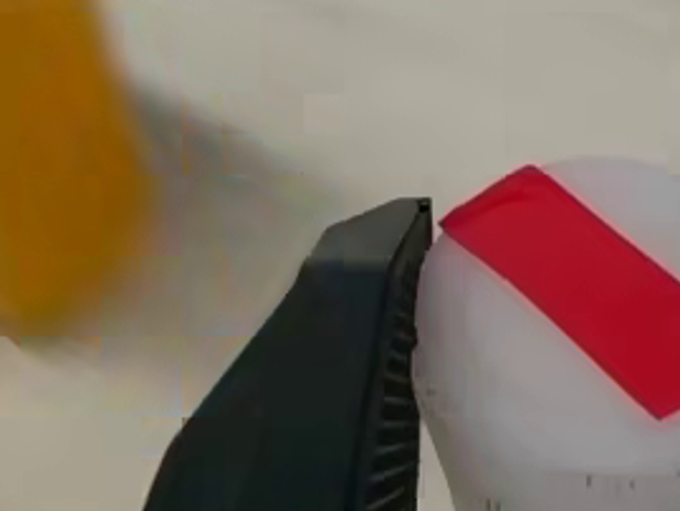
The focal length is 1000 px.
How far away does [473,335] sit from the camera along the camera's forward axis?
0.269ft

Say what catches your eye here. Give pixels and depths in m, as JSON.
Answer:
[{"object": "cap", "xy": [618, 378], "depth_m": 0.075}]

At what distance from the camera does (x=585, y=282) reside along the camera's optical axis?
82mm

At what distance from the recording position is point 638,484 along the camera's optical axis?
0.235ft

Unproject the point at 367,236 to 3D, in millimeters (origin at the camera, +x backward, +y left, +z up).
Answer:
(-88, -3, 2)

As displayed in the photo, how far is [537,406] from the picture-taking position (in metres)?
0.076

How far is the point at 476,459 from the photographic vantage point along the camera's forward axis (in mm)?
80

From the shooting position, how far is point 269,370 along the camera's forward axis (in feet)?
0.236

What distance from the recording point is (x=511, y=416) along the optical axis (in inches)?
3.02

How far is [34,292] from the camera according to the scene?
22.6 centimetres

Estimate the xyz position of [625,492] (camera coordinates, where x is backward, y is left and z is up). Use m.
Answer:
(-0.072, -0.021, -0.017)
